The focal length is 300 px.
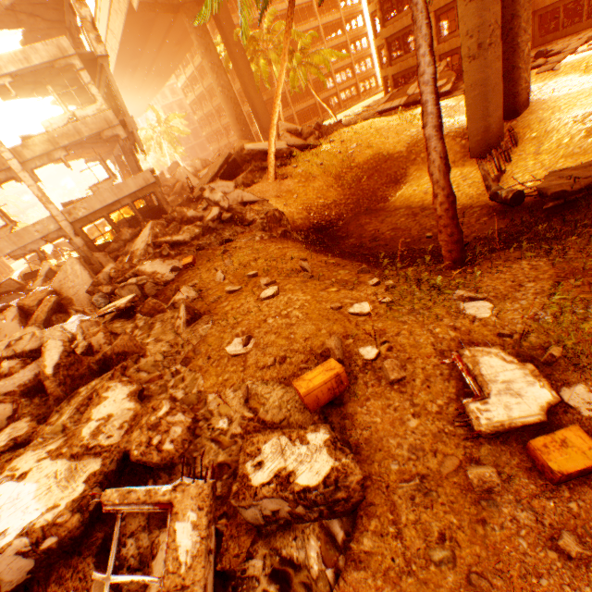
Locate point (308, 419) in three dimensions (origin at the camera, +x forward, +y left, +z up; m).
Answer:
(4.14, -0.17, -1.73)

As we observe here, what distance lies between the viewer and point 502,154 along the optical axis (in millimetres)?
13789

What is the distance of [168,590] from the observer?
9.30 feet

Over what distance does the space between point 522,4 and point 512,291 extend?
658 inches

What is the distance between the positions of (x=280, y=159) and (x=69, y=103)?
48.0ft

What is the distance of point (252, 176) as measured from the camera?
1803cm

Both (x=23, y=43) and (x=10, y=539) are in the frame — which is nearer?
(x=10, y=539)

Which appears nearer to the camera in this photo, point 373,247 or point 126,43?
point 373,247

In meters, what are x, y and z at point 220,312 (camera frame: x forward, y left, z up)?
(7.24, 1.84, -0.40)

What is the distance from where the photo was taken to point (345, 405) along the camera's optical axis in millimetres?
4316

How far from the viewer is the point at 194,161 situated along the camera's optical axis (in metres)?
33.1

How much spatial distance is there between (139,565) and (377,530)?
297cm

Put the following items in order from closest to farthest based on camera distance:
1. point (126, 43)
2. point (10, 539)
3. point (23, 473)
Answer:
1. point (10, 539)
2. point (23, 473)
3. point (126, 43)

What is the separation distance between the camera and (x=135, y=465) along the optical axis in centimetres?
446

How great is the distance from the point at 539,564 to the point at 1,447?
7.33m

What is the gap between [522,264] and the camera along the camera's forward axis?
18.7 ft

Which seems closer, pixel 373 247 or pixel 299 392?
pixel 299 392

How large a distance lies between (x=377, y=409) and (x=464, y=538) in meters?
1.55

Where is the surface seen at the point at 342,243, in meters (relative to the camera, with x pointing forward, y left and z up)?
(12.30, -1.94, 2.17)

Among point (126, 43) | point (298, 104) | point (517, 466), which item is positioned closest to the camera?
point (517, 466)

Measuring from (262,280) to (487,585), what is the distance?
6.47 metres

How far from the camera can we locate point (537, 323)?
169 inches

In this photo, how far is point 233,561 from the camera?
338cm
